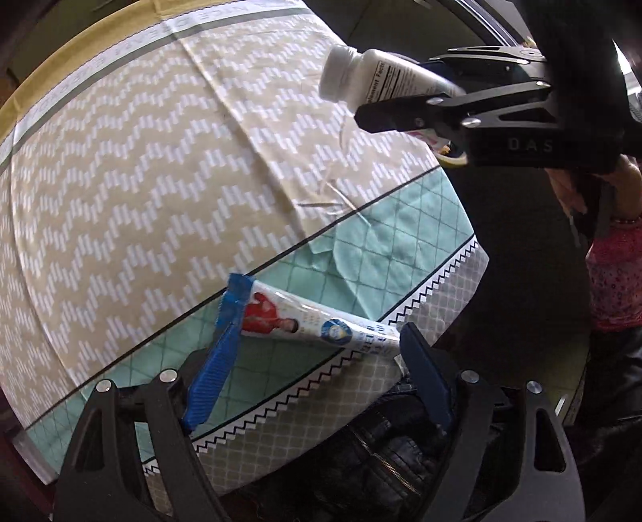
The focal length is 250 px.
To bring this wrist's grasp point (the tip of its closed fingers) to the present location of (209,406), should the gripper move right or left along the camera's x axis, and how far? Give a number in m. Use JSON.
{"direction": "left", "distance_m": 0.042}

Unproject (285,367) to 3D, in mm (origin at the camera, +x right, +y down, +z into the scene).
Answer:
(-24, 74, 164)

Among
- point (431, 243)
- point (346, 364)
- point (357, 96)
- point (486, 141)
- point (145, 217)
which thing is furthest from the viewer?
point (431, 243)

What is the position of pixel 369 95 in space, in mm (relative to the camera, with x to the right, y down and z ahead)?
(26, -86, 104)

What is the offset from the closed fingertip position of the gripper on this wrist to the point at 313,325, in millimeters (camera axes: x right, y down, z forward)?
(-3, 3, 17)

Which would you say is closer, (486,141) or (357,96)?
(486,141)

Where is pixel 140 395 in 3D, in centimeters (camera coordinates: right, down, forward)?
(-6.4, 4.8, 6.2)

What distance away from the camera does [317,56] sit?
196 mm

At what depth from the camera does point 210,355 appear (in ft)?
0.289

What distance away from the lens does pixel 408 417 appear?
0.846ft

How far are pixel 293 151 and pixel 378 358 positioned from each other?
0.585 feet

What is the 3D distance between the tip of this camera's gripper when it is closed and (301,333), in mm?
21

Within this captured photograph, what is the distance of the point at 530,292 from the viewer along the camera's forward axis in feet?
2.316

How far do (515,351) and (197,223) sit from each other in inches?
44.87

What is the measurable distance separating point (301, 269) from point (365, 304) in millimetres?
56

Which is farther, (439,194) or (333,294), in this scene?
(439,194)

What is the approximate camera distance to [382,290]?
191 mm

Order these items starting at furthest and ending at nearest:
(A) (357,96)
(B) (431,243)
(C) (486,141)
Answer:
(B) (431,243) > (A) (357,96) > (C) (486,141)

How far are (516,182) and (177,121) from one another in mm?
804

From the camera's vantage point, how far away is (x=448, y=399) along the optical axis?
67mm

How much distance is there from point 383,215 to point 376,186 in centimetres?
2.6

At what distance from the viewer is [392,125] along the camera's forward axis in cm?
10.9

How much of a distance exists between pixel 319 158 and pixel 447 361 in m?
0.167

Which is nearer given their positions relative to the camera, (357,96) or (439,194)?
(357,96)

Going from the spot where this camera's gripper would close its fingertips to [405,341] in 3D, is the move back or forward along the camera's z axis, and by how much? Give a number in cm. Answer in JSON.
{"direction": "back", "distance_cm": 2.1}

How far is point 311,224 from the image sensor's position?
0.177 meters

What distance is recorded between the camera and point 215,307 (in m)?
0.154
